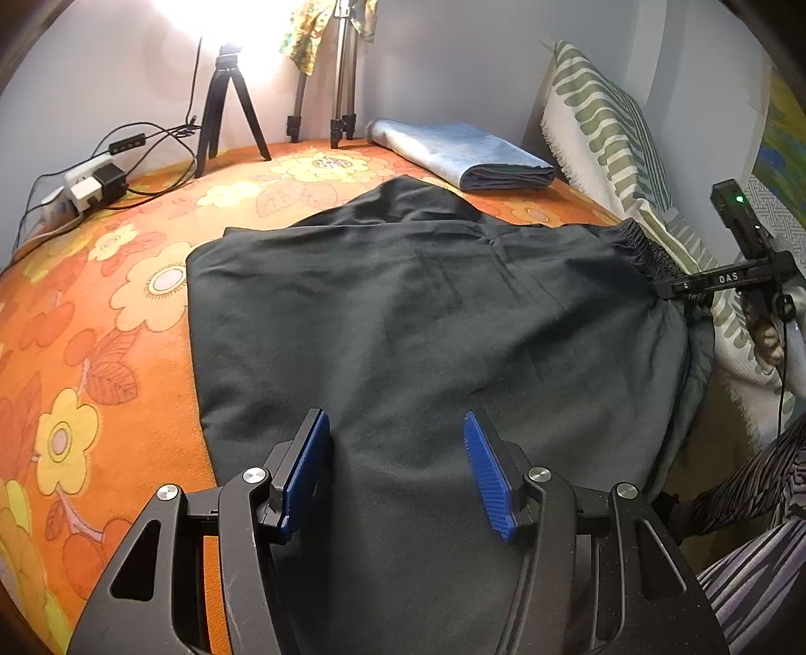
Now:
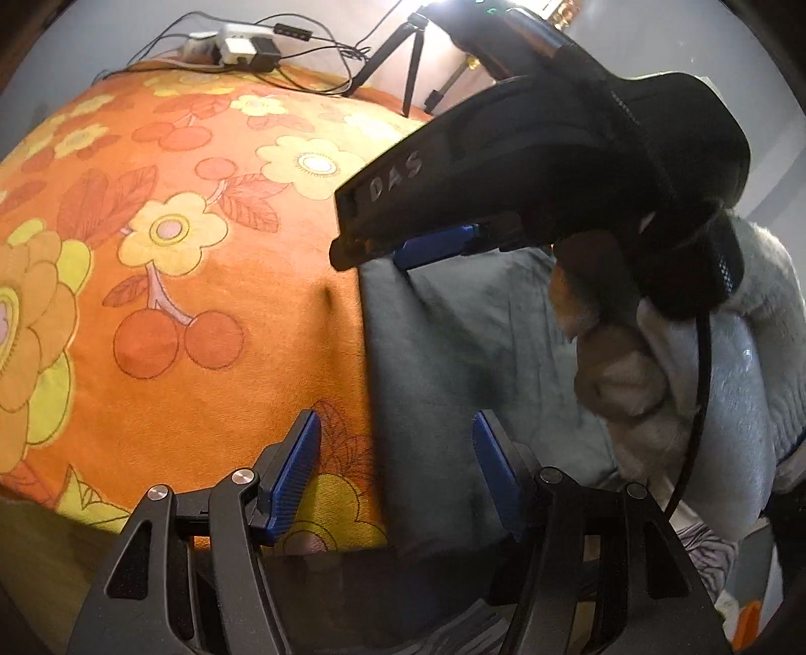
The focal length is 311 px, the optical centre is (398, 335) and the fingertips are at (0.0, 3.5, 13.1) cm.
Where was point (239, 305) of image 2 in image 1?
[128, 504]
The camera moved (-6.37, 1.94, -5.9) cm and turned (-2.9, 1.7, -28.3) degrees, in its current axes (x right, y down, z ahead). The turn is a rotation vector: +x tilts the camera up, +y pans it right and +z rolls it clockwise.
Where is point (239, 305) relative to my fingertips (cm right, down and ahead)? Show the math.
Match in image 1: (128, 504)
Lens distortion: too large to triangulate
Depth by eye ≈ 13.8 cm
Right of the camera ≈ -7.8 cm
Down from the camera ≈ -1.4 cm
From the fingertips = (right, down, depth) − fingertips = (-7.8, -1.4, 13.8) − (0.0, 3.5, 13.1) = (-7.8, -4.9, 0.7) cm
Would closing now pinch that exact spot? no
